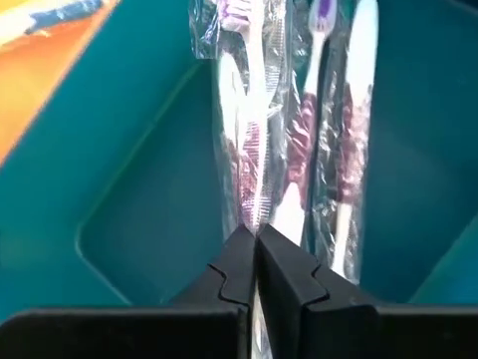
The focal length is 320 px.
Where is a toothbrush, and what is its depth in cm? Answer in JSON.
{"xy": [363, 38], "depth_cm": 15.0}
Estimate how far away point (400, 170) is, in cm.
15.1
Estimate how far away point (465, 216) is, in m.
0.14
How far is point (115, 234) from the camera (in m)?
0.19
